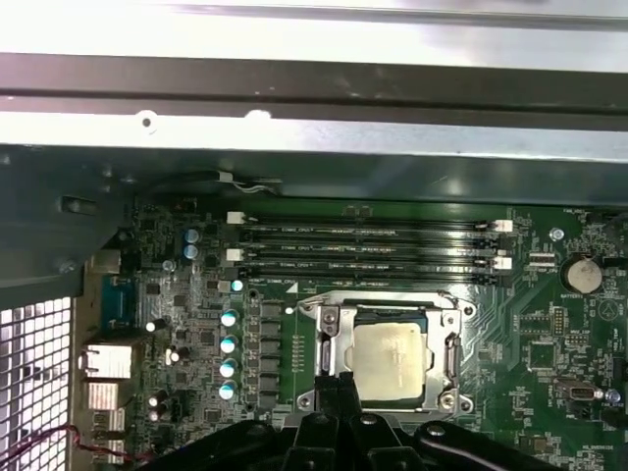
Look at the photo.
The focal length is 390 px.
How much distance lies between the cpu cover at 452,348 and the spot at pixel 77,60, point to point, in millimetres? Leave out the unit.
216
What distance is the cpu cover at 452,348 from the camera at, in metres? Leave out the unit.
0.221
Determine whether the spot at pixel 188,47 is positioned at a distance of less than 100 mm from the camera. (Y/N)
N
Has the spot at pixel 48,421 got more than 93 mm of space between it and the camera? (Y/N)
Y
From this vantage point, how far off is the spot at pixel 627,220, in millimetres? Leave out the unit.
228
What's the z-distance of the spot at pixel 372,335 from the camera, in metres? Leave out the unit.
0.219
